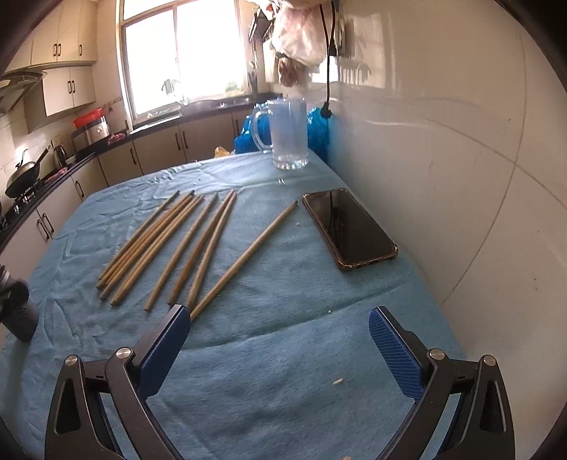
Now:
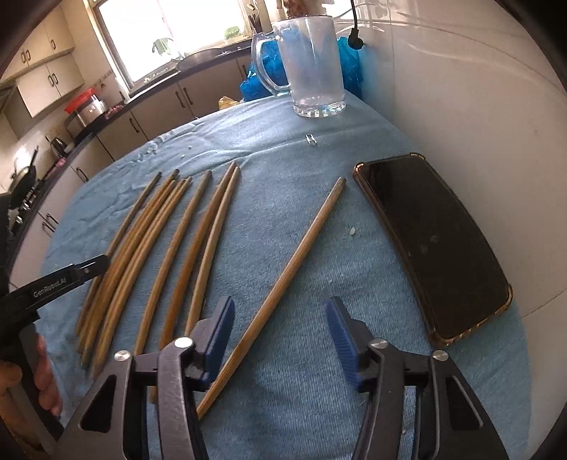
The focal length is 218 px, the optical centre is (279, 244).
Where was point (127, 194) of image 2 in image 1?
[149, 201]
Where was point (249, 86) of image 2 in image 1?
[241, 140]
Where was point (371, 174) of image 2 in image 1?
[313, 200]
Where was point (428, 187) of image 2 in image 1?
[345, 203]
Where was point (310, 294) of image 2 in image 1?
[273, 247]
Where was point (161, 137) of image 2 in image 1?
[174, 169]
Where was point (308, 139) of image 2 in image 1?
[279, 181]
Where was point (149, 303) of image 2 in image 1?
[176, 253]
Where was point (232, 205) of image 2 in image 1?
[232, 211]
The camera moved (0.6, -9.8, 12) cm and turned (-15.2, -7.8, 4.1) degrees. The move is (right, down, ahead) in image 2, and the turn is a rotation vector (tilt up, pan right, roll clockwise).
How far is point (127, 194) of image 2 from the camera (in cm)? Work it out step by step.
Match in image 1: (149, 201)
Lens distortion: too large to triangulate
Depth ≈ 26.5 cm
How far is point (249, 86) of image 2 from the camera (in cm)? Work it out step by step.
Match in image 1: (241, 140)
Lens distortion: too large to triangulate
Depth ≈ 49.6 cm
